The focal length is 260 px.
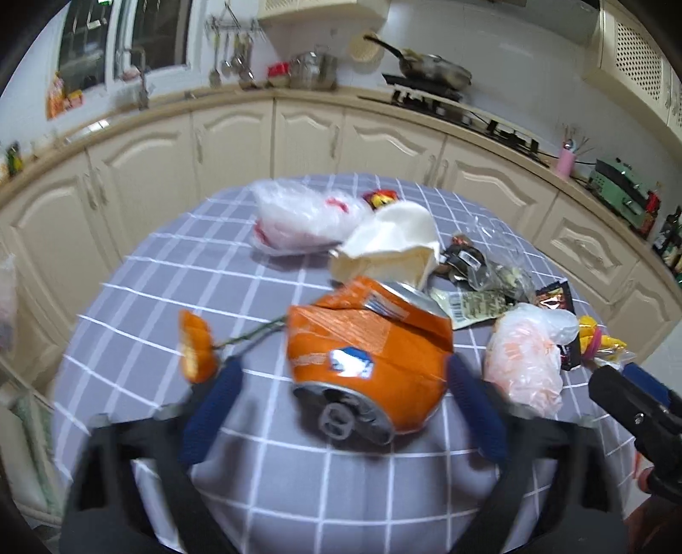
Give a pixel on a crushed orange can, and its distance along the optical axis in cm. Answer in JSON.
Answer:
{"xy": [371, 353], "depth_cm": 10.3}

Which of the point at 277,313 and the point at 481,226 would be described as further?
the point at 481,226

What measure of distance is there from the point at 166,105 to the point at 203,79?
2.316 ft

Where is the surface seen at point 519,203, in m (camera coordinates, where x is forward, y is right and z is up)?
(0.667, 0.560, 0.257)

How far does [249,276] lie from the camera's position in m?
0.20

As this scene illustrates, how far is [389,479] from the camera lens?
10.6cm

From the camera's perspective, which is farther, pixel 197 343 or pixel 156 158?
pixel 156 158

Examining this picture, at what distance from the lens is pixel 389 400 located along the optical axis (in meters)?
0.09

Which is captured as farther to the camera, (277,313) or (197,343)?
(277,313)

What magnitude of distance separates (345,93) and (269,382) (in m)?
1.43

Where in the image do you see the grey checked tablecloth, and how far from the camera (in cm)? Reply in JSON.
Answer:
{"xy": [264, 460], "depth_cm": 10.6}

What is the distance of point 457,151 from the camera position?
0.71 m

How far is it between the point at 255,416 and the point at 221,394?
48 mm

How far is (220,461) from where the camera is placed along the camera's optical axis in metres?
0.10

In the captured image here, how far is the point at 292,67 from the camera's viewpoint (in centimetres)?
109.2

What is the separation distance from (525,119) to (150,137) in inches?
62.83

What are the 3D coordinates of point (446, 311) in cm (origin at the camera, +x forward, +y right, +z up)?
(19.5, 8.1, -2.1)

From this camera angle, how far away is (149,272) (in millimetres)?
182

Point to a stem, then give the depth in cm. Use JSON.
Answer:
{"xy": [254, 332], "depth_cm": 15.8}

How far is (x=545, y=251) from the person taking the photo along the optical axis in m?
0.68
